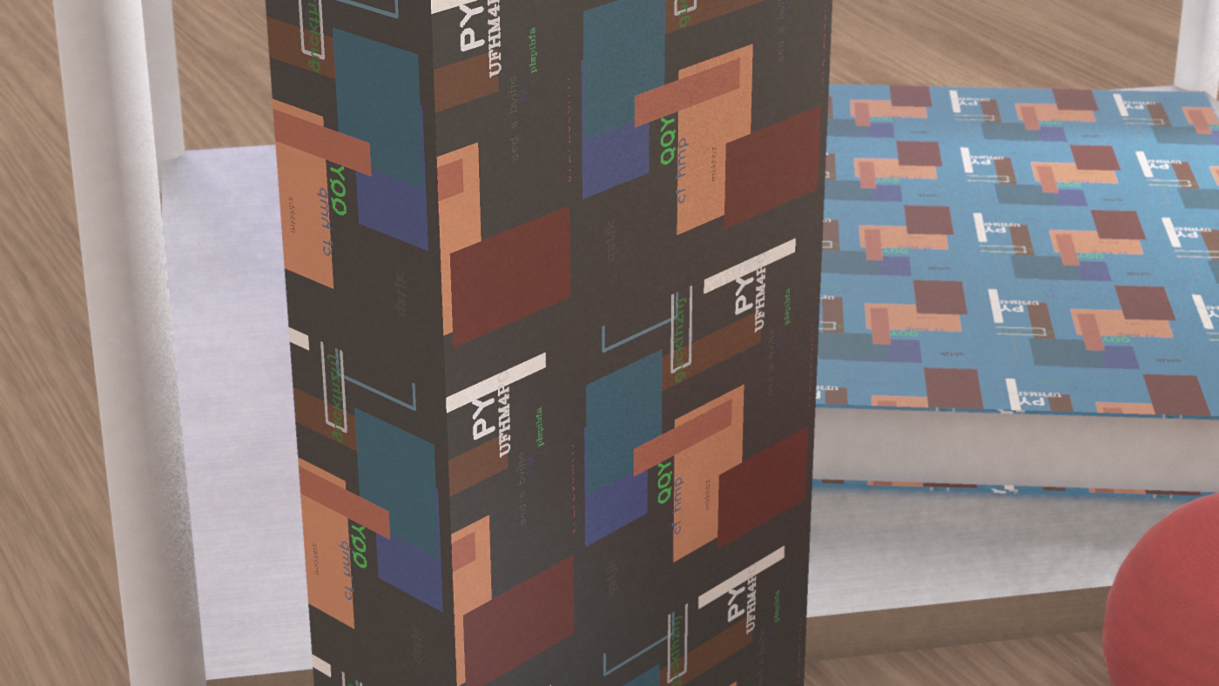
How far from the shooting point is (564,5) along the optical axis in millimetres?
328

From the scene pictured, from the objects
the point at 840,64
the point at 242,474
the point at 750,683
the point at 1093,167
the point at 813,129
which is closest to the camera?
the point at 813,129

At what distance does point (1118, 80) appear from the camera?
824mm

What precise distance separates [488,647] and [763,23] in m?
0.110

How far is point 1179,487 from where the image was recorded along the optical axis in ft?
1.713

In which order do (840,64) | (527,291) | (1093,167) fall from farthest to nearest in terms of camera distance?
(840,64), (1093,167), (527,291)

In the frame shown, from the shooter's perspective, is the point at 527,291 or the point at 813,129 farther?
the point at 813,129

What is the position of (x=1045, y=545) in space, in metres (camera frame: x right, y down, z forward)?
(0.098, 0.045, 0.502)

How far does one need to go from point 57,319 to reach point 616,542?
0.309 m

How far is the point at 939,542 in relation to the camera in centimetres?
50.3

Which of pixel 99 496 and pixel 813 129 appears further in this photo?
pixel 99 496

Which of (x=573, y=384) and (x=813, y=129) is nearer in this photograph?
(x=573, y=384)

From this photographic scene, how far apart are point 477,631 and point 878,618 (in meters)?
0.146

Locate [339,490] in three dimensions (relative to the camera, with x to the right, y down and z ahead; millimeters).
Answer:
(-44, 24, 362)

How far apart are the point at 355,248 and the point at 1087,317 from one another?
272mm

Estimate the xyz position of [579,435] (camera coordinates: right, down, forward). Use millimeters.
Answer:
(-5, 15, 361)

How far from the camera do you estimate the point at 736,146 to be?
1.210 ft

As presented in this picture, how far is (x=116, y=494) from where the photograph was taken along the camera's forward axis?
16.87 inches

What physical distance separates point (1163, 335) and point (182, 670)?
0.253 meters

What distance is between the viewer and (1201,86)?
0.778 m

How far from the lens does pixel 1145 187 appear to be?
0.638 metres

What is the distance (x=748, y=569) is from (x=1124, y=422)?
0.143 m

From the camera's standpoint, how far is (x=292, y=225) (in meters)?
0.347
